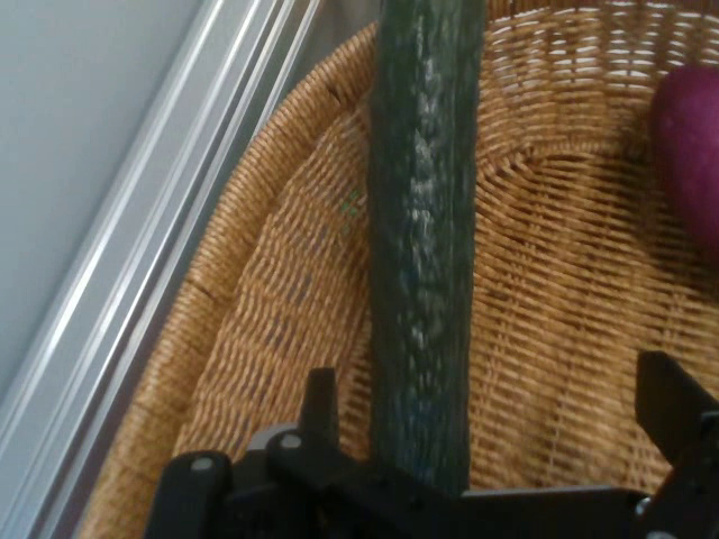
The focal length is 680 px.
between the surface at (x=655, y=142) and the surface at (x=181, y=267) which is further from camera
The surface at (x=181, y=267)
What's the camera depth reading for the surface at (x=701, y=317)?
Roughly 254 millimetres
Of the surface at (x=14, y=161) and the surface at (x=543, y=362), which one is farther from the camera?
The surface at (x=14, y=161)
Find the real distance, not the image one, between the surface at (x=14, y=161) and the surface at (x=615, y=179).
Roughly 283 millimetres
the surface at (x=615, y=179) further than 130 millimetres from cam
Yes
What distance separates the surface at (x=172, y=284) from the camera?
Roughly 346 millimetres
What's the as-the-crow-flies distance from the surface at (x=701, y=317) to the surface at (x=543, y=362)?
Roughly 59 millimetres
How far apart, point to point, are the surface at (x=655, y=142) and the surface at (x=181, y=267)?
Roughly 227 millimetres
